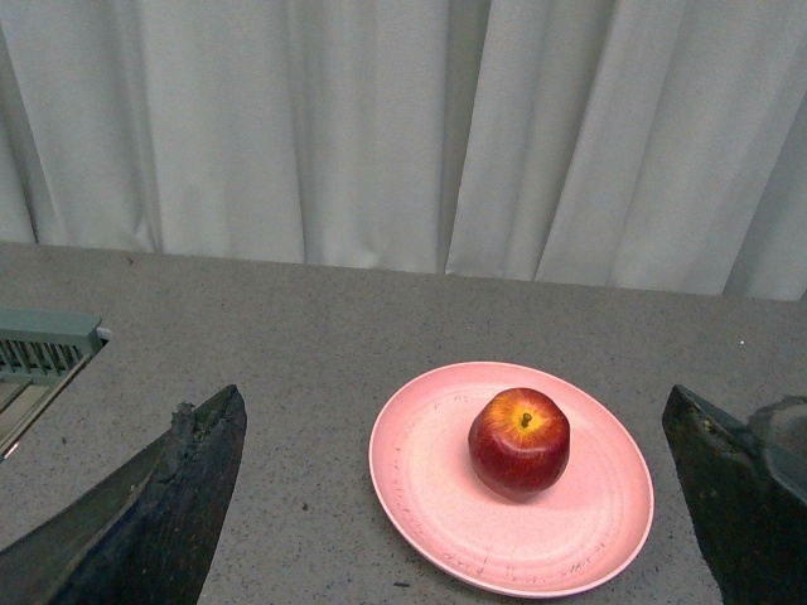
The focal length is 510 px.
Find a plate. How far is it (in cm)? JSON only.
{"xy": [561, 542], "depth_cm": 37.6}
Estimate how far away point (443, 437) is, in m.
0.45
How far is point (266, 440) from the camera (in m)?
0.45
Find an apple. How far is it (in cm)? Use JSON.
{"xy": [520, 434], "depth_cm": 37.2}
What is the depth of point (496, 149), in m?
0.61
